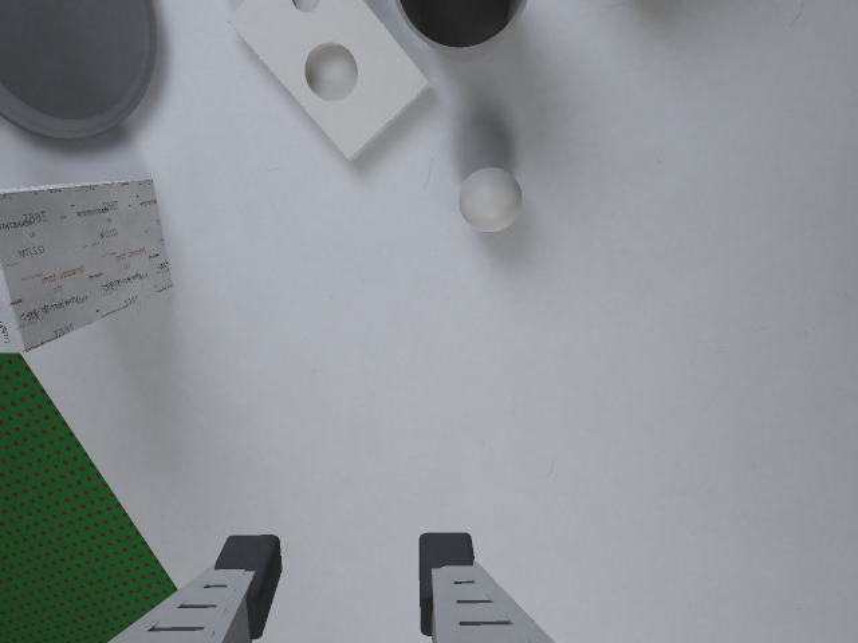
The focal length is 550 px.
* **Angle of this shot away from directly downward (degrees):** 18
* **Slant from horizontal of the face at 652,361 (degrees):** 0
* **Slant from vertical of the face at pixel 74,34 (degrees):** 90
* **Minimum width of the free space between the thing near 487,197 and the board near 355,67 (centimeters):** 5.8
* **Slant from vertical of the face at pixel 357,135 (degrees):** 90
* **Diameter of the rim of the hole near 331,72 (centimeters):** 3.3
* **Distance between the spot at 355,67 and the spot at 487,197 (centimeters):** 12.0
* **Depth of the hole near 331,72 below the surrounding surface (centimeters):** 1.0
